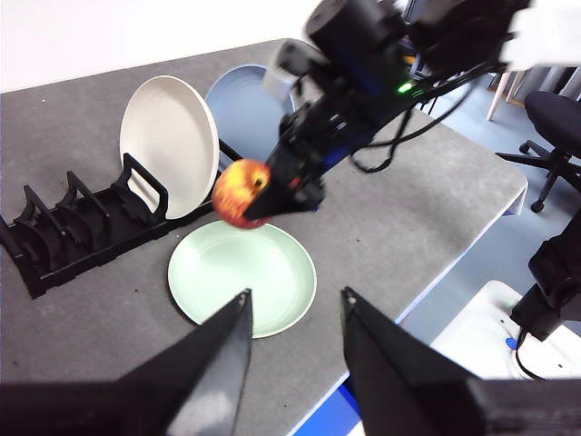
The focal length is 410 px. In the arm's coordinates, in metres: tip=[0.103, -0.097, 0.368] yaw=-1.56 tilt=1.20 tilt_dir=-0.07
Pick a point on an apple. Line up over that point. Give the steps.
Apple: pixel (241, 193)
Spot straight below the gripper: below the image
Error right in the image: about -0.025 m
Error up in the image: about 0.261 m
Image right, in the arm's axes = (cos(yaw), sin(yaw)) = (cos(-1.56), sin(-1.56)) = (0.011, -1.000)
Image up, in the arm's axes = (-sin(yaw), cos(yaw)) = (1.000, 0.011)
Move = error right * image right + error up * image up = -0.025 * (0.011, -1.000) + 0.261 * (1.000, 0.011) = (0.261, 0.028) m
Goal = tip + move = (0.103, -0.097) + (0.261, 0.028) = (0.364, -0.069) m
Length of the move = sqrt(0.261^2 + 0.028^2) = 0.262 m
Already lined up (within 0.02 m)? 0.262 >= 0.02, so no
